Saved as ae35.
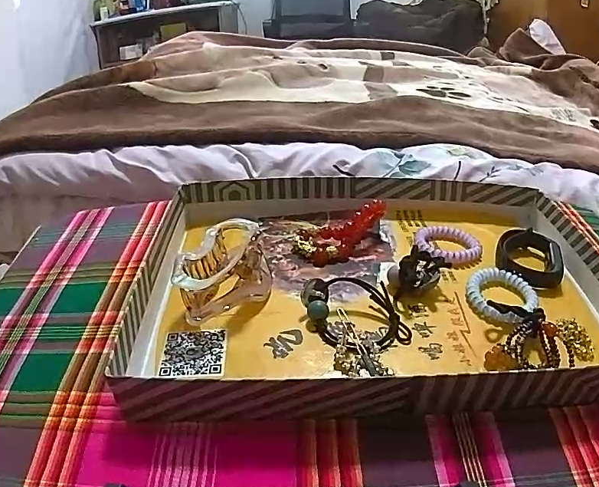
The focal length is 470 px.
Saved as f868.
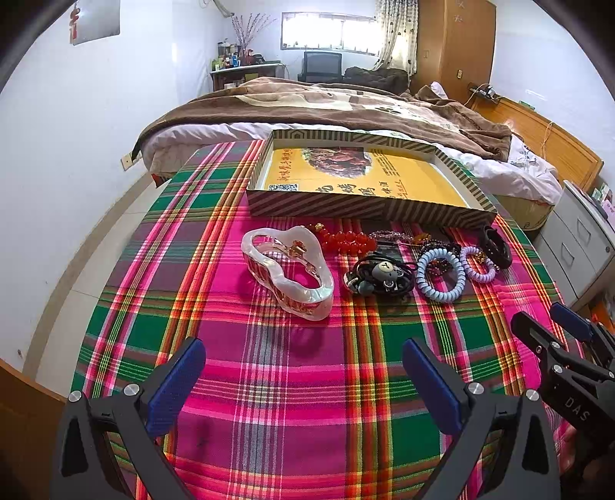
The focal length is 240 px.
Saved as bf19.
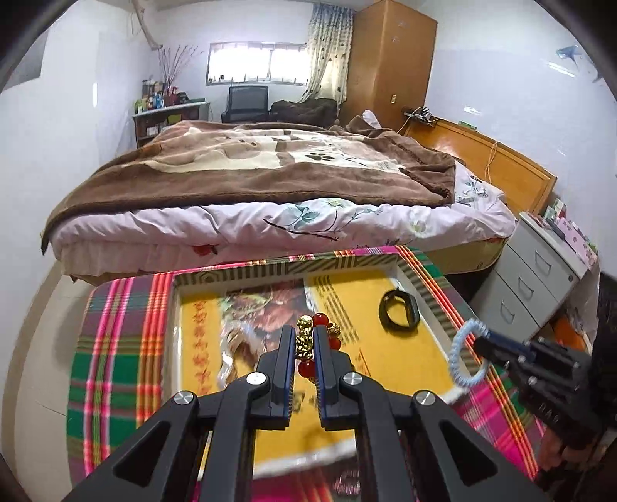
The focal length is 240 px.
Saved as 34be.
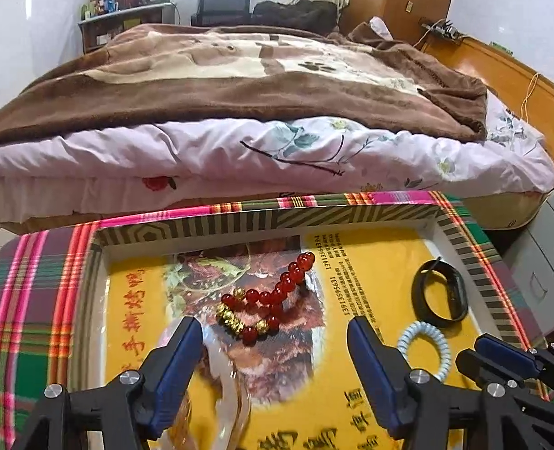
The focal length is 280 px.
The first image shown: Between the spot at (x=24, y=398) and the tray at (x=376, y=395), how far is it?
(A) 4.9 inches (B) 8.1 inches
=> (B) 8.1 inches
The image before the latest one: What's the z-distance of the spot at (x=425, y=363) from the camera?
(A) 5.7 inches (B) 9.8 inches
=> (B) 9.8 inches
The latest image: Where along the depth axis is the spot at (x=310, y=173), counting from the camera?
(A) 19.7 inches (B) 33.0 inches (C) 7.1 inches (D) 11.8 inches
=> (A) 19.7 inches
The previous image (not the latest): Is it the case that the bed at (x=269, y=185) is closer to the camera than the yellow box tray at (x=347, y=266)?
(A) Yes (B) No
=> (B) No
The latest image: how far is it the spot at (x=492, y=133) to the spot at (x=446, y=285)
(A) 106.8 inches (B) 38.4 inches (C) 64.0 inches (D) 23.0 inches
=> (B) 38.4 inches
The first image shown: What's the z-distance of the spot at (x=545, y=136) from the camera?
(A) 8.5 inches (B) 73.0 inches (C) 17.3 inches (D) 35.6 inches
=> (D) 35.6 inches
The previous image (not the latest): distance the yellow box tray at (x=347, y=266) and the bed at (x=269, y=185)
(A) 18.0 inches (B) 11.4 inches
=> (A) 18.0 inches
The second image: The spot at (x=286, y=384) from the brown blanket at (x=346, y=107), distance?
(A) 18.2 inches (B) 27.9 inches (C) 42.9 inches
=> (C) 42.9 inches
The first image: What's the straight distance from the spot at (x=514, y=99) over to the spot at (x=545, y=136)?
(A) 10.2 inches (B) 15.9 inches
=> (B) 15.9 inches
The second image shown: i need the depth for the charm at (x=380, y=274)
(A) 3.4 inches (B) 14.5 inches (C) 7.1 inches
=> (C) 7.1 inches
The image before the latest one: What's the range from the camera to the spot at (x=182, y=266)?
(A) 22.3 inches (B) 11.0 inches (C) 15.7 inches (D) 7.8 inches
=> (A) 22.3 inches
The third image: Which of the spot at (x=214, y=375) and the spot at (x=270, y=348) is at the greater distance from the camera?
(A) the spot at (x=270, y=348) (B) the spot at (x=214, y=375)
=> (A) the spot at (x=270, y=348)
